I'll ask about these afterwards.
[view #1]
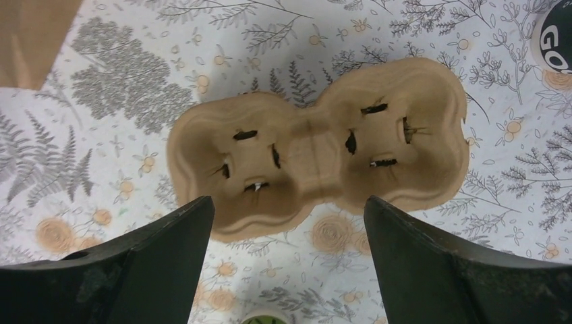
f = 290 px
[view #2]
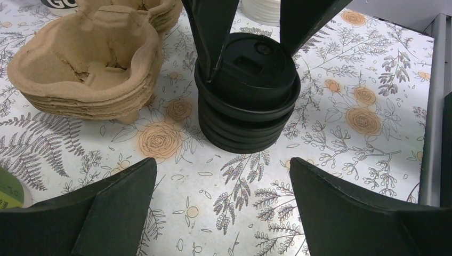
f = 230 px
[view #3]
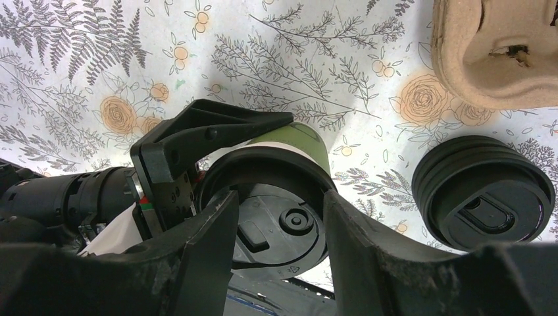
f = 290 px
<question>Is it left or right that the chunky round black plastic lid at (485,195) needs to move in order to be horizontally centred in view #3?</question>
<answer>Left</answer>
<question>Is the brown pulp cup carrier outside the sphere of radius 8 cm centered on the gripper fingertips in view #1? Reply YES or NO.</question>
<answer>YES</answer>
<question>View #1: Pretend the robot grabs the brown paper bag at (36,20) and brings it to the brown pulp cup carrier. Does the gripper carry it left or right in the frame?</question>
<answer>Right</answer>
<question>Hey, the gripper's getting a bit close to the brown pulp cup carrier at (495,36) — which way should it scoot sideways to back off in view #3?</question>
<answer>Left</answer>
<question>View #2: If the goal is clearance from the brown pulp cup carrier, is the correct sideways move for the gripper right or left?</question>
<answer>Right</answer>
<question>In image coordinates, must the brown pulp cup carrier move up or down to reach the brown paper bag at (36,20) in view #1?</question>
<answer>Up</answer>
